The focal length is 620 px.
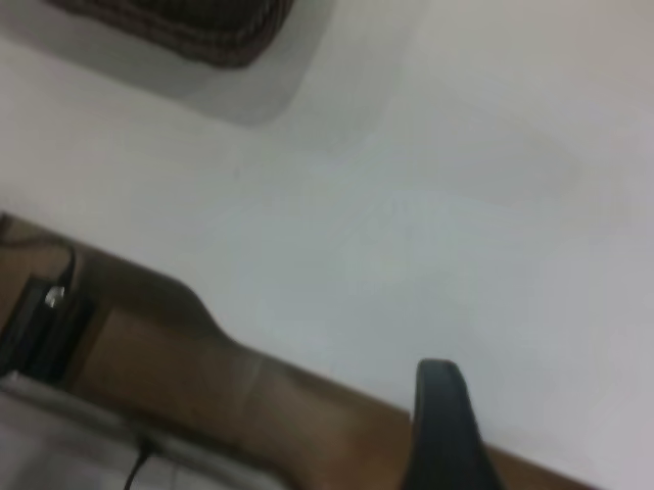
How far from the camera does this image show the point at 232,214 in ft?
1.452

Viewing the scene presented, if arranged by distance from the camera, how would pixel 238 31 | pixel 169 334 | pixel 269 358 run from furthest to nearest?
pixel 169 334 → pixel 269 358 → pixel 238 31

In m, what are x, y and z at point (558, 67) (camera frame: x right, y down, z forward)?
(0.175, -0.135, 0.464)

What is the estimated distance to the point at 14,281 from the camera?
120.3 centimetres

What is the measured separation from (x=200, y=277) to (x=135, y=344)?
2.571 feet

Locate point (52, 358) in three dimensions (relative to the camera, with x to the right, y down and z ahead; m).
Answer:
(-0.493, 0.200, 1.151)

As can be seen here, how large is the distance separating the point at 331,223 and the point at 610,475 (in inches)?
9.66

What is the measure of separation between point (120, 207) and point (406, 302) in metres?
0.213

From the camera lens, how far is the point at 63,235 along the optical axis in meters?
0.441

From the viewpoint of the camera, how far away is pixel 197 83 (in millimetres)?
463

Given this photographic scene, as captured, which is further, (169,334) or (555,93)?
(169,334)

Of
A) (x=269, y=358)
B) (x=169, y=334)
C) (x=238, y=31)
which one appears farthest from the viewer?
(x=169, y=334)

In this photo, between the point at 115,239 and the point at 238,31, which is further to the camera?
the point at 115,239

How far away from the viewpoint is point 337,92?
0.461 metres

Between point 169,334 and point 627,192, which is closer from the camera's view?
point 627,192

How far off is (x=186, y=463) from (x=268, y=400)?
401mm

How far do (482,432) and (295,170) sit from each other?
0.720 ft

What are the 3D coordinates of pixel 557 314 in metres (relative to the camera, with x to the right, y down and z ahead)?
(0.161, 0.044, 0.426)

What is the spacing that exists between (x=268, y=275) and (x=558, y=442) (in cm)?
22.1

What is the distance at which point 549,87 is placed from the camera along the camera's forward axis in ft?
1.512

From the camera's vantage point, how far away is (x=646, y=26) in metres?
0.470

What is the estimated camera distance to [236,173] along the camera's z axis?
1.473ft

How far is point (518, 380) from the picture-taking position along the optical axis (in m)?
0.416
